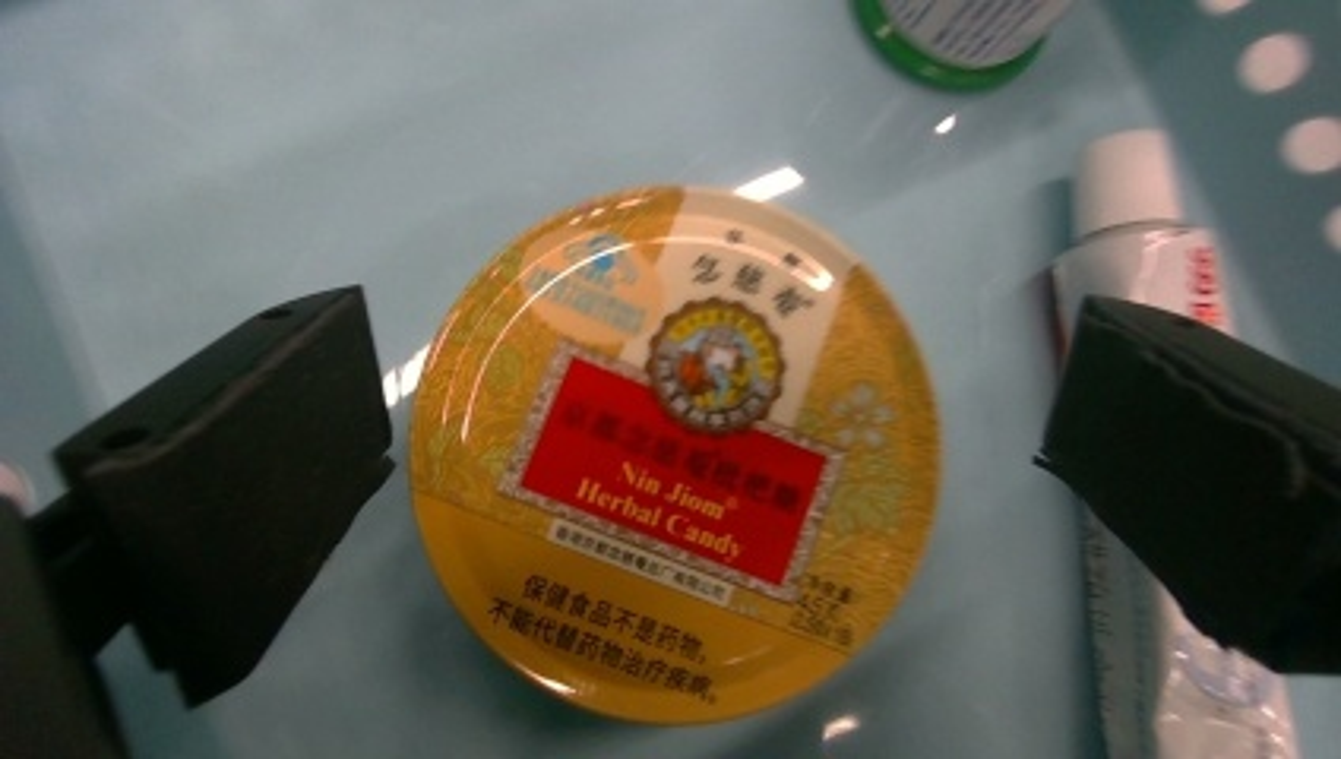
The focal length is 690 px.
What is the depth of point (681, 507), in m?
0.089
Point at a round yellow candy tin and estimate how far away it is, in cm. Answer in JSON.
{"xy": [678, 447], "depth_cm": 9.0}
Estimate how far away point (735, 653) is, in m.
0.088
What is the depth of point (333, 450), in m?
0.075
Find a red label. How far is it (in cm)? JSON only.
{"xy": [710, 494], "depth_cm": 9.0}
